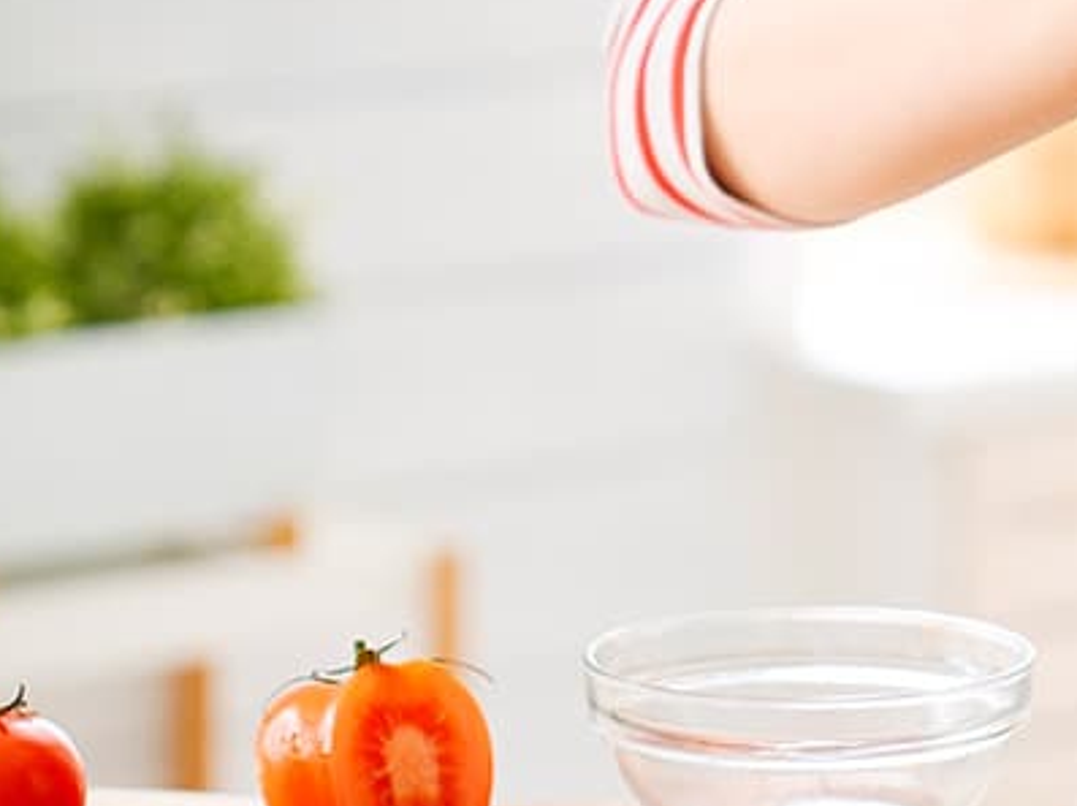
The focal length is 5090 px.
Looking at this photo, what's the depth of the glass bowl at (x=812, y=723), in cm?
153.3 centimeters.
